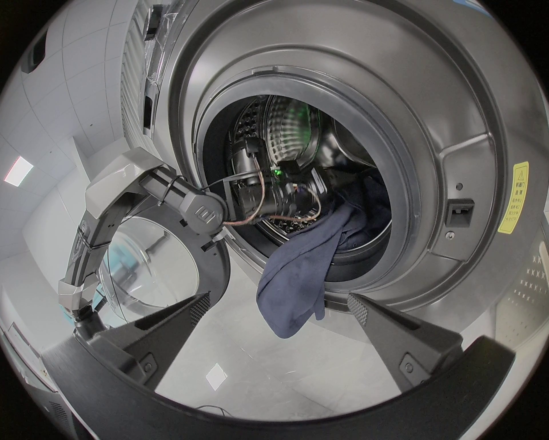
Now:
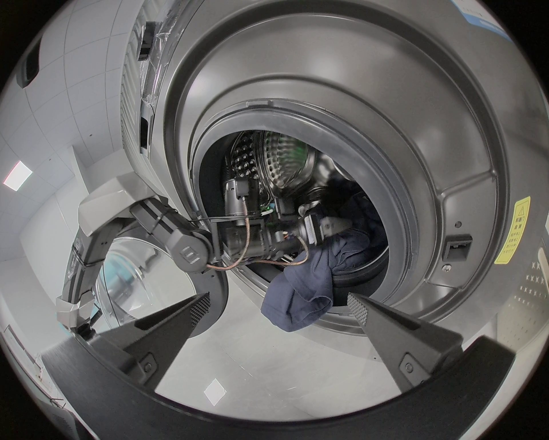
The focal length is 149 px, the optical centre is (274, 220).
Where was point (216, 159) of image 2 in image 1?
[220, 133]
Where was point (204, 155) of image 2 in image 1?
[208, 127]
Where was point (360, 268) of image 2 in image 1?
[361, 246]
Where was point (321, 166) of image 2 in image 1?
[324, 147]
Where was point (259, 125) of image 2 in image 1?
[264, 90]
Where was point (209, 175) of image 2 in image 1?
[213, 149]
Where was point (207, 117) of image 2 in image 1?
[213, 88]
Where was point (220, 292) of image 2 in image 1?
[222, 271]
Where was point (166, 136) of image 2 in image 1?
[171, 113]
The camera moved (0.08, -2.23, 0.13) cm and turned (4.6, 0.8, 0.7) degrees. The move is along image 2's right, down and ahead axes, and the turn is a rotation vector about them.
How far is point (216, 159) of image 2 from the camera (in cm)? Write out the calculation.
Match in image 1: (220, 133)
Lens distortion: too large to triangulate
Depth by eye ≈ 20.8 cm
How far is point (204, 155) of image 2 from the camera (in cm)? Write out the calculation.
Match in image 1: (208, 127)
Lens distortion: too large to triangulate
Depth by eye ≈ 16.0 cm
